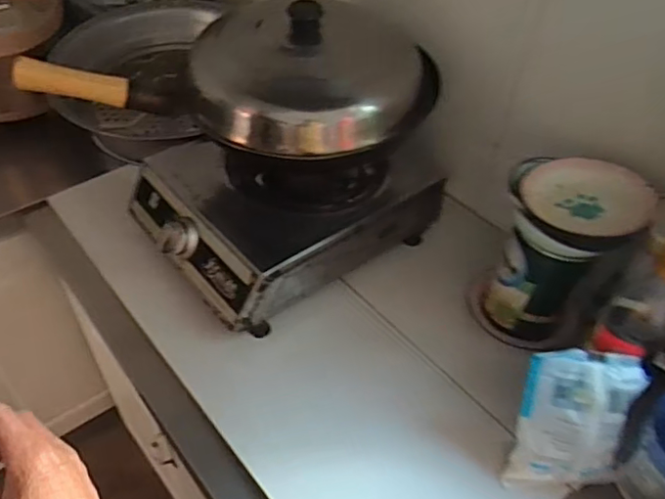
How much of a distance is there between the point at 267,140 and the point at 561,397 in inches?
16.95

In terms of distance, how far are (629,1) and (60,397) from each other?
1272 millimetres

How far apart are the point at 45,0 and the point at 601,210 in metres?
0.919

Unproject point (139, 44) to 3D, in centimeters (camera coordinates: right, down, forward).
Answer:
(-35.1, -37.1, 105.3)

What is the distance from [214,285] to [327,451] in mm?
280

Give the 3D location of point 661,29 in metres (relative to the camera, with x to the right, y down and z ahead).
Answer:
(0.409, -0.273, 0.769)

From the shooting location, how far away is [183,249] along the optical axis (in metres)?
0.742

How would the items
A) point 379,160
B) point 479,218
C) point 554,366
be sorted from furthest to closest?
point 479,218
point 379,160
point 554,366

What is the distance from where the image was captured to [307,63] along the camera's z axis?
715mm

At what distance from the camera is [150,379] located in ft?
2.327

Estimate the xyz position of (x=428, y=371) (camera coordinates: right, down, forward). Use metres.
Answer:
(0.119, 0.151, 0.724)

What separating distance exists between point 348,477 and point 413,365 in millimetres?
185

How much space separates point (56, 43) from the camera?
99.6 cm

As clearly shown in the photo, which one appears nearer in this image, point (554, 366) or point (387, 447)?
point (554, 366)

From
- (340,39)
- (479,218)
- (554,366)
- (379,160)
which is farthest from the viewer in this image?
(479,218)

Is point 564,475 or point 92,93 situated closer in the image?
point 564,475

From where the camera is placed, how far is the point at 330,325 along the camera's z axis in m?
0.787

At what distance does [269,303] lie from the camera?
27.78 inches

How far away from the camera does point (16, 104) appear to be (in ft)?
3.508

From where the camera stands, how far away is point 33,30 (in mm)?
950

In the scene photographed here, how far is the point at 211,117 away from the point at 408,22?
41.4 cm

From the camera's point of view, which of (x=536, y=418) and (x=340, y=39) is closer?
(x=536, y=418)

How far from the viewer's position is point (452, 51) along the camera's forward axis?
899 mm
